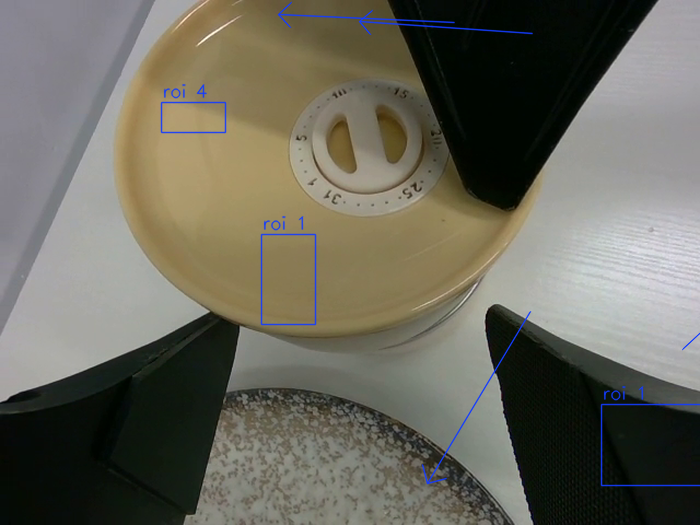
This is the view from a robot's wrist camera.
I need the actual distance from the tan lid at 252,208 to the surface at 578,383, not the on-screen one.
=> ~8.7 cm
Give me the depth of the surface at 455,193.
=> 10.8 cm, roughly.
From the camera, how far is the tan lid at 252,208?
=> Roughly 11.3 cm.
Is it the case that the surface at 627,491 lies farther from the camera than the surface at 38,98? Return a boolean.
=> false
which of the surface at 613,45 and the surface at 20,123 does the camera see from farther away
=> the surface at 20,123
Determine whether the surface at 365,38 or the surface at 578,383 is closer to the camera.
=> Going with the surface at 578,383.
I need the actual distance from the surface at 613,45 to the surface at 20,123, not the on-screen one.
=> approx 38.3 cm
